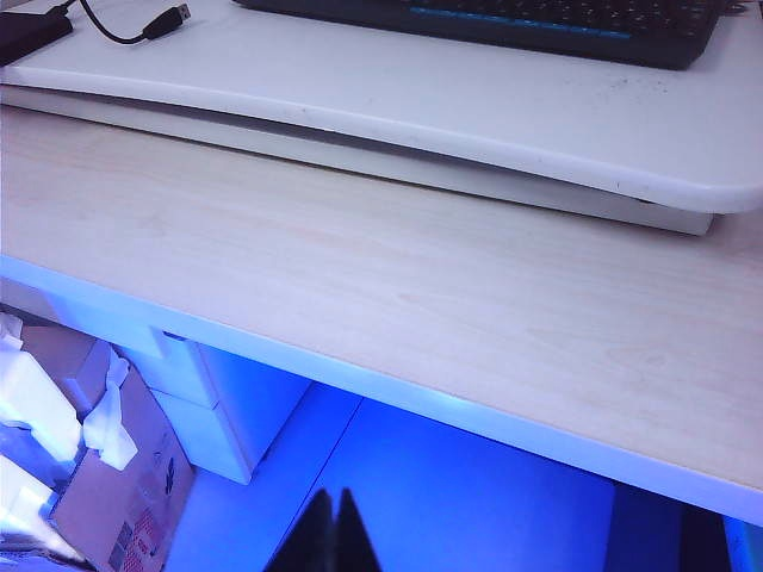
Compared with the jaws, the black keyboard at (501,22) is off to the right.
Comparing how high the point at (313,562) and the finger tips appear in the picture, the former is lower.
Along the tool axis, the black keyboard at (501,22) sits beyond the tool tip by 0.41 meters.
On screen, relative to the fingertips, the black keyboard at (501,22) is higher.
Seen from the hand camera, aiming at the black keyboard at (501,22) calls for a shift up.
